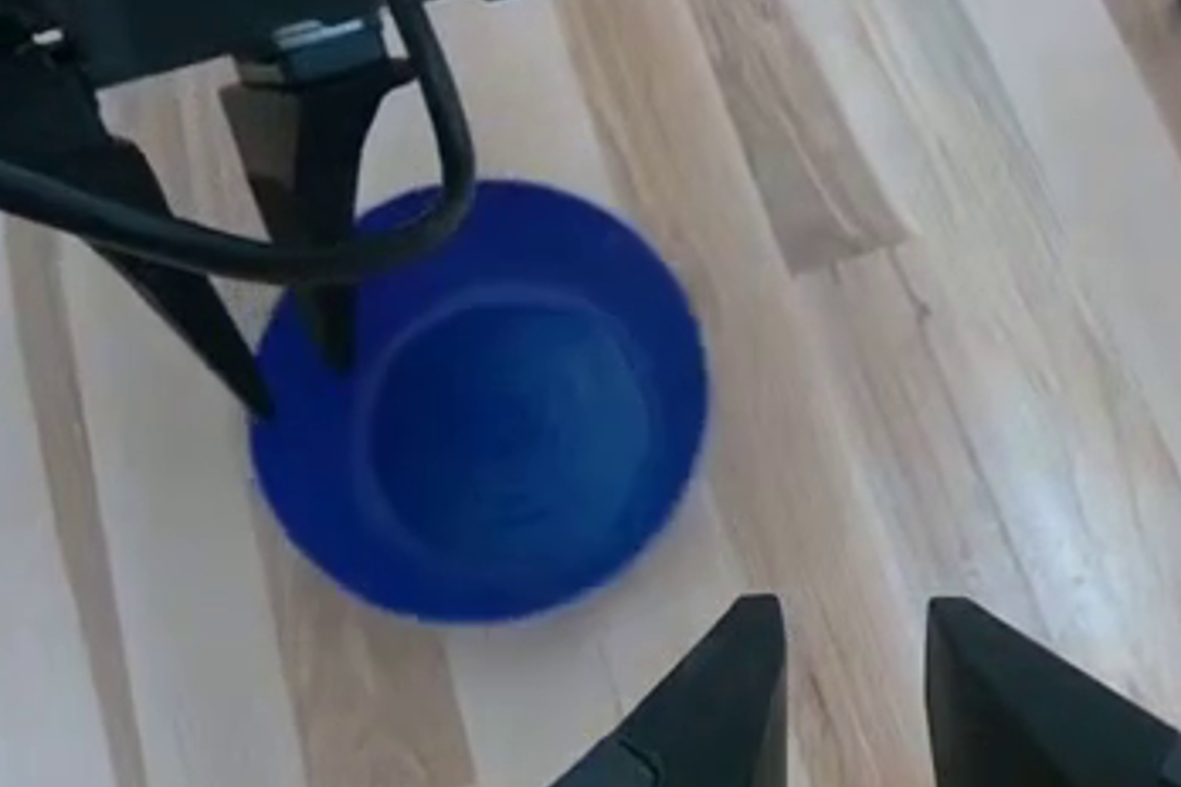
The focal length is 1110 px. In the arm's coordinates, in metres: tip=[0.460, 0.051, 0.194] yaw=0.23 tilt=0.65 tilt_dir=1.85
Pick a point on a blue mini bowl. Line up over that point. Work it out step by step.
Blue mini bowl: pixel (476, 466)
Where the gripper would land: (814, 719)
Error right in the image ~ -0.099 m
Error up in the image ~ 0.072 m
Image right, in the arm's axes = (cos(yaw), sin(yaw)) = (cos(0.23), sin(0.23)) = (0.974, 0.228)
Image up, in the arm's axes = (-sin(yaw), cos(yaw)) = (-0.228, 0.974)
Move = error right * image right + error up * image up = -0.099 * (0.974, 0.228) + 0.072 * (-0.228, 0.974) = (-0.113, 0.048) m
Goal = tip + move = (0.460, 0.051) + (-0.113, 0.048) = (0.347, 0.099) m
Distance to move = sqrt((-0.113)**2 + 0.048**2) = 0.123 m
Already lined up (within 0.02 m)? 0.123 >= 0.02, so no
